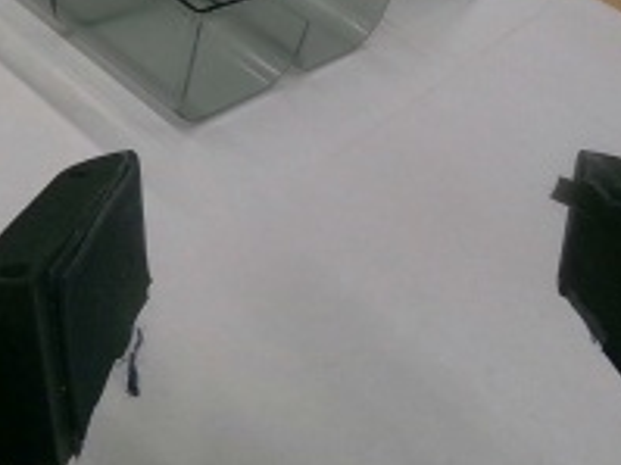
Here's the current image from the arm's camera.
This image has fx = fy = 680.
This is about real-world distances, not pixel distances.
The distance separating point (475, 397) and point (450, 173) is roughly 0.090 m.
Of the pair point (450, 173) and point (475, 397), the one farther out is point (450, 173).
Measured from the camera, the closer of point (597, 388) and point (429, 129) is point (597, 388).
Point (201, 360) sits 0.160 m from the camera.
